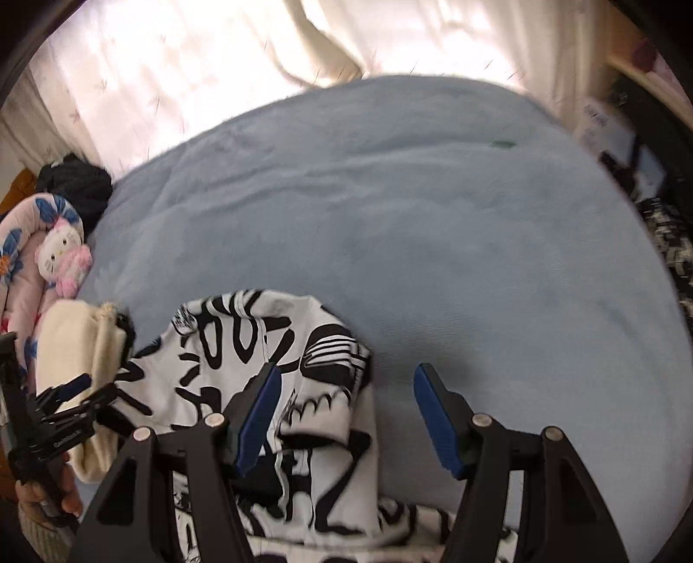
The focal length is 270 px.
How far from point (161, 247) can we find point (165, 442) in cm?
44.5

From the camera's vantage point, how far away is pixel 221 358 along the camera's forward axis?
0.863ft

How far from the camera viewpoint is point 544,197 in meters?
0.267

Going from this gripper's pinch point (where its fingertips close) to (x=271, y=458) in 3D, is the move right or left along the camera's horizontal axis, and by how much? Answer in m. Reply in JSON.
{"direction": "left", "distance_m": 0.063}

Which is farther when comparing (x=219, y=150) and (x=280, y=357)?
(x=219, y=150)

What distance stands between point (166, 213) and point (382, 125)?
0.459 meters

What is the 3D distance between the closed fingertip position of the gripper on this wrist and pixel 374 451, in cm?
9.8

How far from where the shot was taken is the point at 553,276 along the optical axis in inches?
8.79

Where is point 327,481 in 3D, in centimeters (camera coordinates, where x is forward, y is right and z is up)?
(16.3, -1.5, -13.7)

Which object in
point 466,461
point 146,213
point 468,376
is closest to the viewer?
point 466,461

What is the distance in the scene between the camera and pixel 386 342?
0.236 m

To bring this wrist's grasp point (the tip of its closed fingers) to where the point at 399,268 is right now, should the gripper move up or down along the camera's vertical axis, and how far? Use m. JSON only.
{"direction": "up", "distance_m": 0.067}

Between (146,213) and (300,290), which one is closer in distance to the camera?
(300,290)

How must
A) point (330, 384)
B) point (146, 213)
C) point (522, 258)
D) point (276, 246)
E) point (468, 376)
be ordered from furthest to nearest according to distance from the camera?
point (146, 213), point (276, 246), point (522, 258), point (468, 376), point (330, 384)

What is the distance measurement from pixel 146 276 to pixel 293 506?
418 mm

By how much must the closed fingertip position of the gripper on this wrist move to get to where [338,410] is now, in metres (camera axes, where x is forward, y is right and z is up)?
(0.026, -0.007, -0.034)

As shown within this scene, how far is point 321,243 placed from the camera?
0.300 m

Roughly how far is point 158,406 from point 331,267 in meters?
0.248

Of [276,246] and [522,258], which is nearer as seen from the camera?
[522,258]

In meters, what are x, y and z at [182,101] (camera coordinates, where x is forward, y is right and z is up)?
(0.538, -0.520, 0.619)

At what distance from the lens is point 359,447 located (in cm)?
17.3

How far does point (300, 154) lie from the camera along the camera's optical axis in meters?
0.406

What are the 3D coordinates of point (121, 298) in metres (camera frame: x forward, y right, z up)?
(0.354, -0.413, -0.002)

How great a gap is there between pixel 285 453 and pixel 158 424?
0.505 feet

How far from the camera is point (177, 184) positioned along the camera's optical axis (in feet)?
1.602

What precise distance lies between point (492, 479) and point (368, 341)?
19.3 cm

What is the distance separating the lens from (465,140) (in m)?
0.344
